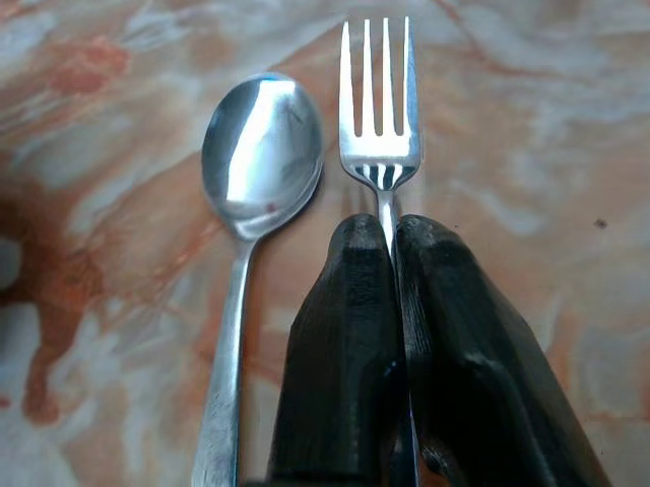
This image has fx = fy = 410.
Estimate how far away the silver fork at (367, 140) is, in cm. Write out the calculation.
Actual size ≈ 2.7 cm
Endpoints: (339, 143), (420, 137)
Size in the image = √((420 - 339)² + (143 - 137)²) = 81 px
Distance = focal length · actual size / size in the image = 410 · 2.7 / 81 = 13.7 cm
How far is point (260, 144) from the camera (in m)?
0.123
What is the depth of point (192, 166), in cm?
14.0
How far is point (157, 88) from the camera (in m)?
0.170
